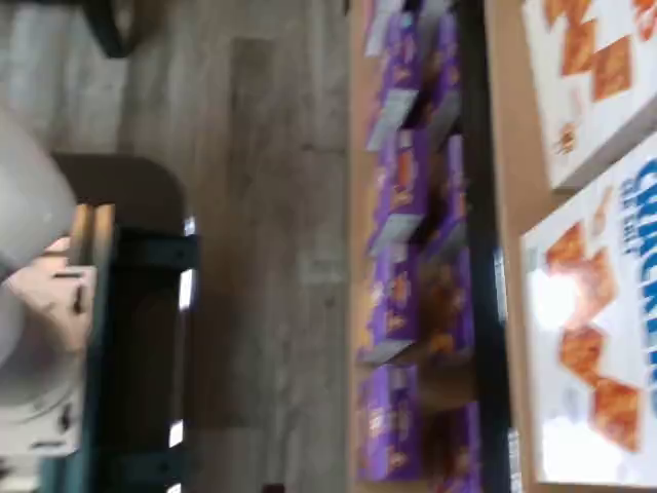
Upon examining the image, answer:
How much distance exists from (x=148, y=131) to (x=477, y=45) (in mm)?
873

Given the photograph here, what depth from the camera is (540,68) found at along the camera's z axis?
1.362 feet

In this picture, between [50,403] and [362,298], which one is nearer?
[50,403]

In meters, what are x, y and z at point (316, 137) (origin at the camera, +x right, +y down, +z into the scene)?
(-0.041, -0.242, 1.241)

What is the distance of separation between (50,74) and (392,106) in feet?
2.250

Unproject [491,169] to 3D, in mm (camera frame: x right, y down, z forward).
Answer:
(107, -61, 429)

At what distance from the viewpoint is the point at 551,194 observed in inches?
15.72

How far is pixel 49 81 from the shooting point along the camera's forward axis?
120.3cm

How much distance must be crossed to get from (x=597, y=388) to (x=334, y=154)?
993 mm

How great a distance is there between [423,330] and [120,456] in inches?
22.04

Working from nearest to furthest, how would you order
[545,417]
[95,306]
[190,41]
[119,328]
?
[545,417] → [95,306] → [119,328] → [190,41]

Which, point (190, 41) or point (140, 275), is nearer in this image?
point (140, 275)

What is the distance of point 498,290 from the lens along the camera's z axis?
0.399 metres

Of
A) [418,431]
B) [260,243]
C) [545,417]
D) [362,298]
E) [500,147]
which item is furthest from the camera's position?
[260,243]

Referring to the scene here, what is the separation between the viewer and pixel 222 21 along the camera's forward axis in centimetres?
130.7

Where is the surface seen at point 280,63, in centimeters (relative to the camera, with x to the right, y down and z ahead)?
(-11.8, -40.4, 129.1)

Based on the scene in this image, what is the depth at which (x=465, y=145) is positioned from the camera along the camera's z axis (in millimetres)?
465

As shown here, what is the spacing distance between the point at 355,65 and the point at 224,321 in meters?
0.568

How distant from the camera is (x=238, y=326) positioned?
1094 millimetres

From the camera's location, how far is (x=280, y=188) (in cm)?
119.3

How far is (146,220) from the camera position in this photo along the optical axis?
779 mm

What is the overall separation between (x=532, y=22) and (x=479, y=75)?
4.9cm

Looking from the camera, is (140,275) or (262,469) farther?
(262,469)
